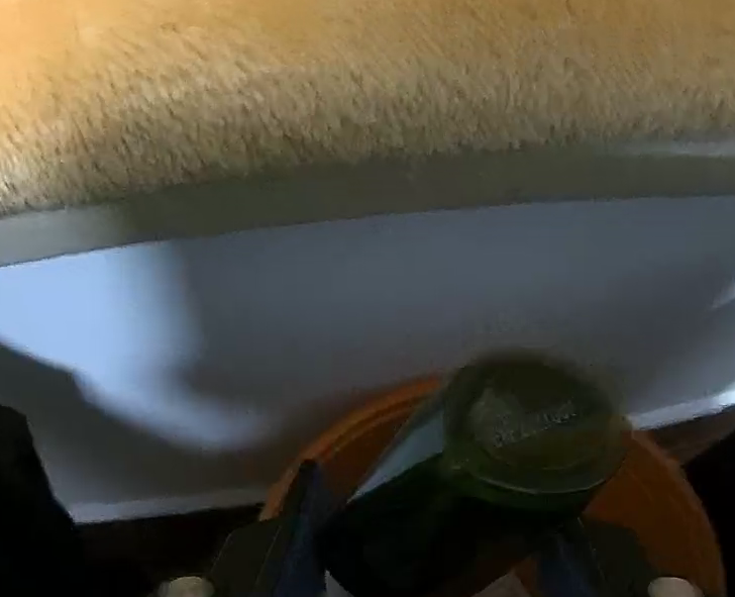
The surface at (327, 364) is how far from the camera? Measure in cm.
27.7 cm

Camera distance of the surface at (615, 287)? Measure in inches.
10.5 in

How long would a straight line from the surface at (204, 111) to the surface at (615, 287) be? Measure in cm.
21.3 cm

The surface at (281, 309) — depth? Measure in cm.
23.0 cm

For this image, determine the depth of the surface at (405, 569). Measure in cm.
9.1 cm

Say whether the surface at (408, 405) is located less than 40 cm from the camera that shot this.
yes

